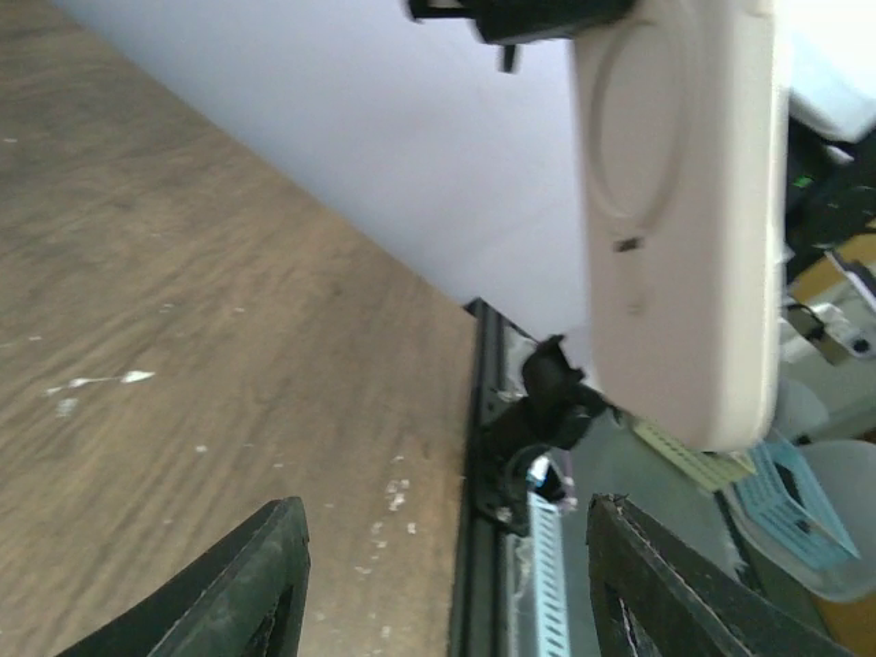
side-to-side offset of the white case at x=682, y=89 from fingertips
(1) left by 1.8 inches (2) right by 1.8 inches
2
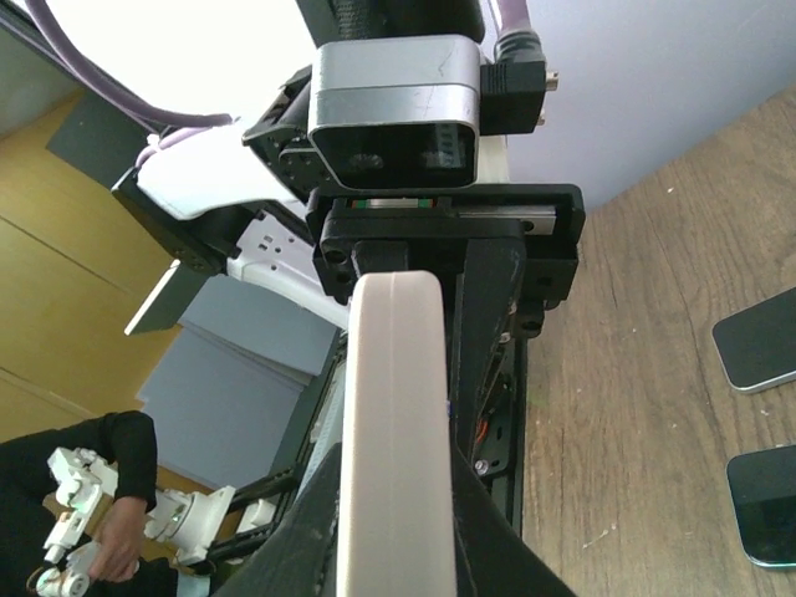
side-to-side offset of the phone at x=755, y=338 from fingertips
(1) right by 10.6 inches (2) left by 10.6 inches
1
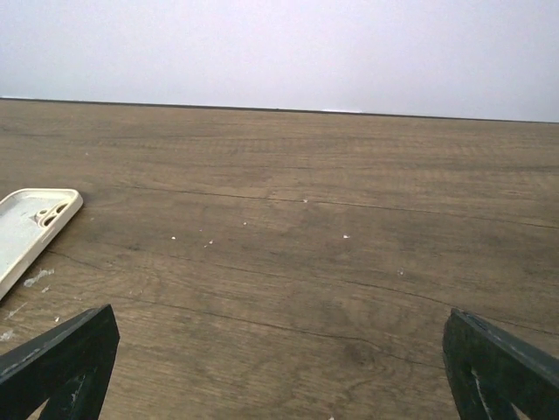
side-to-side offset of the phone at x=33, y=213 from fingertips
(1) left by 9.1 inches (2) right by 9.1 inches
1
